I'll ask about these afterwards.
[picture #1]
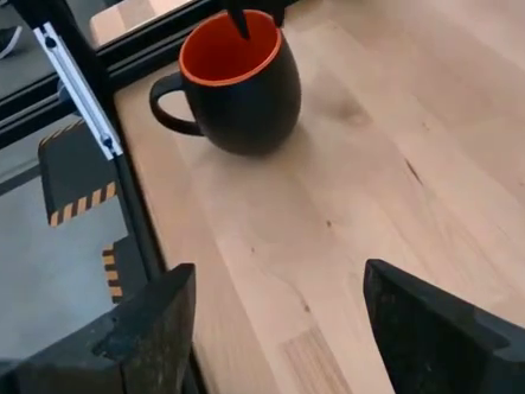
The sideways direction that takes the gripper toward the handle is left.
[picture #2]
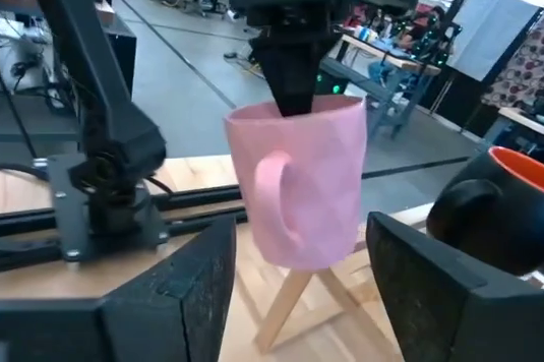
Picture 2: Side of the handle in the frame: right.
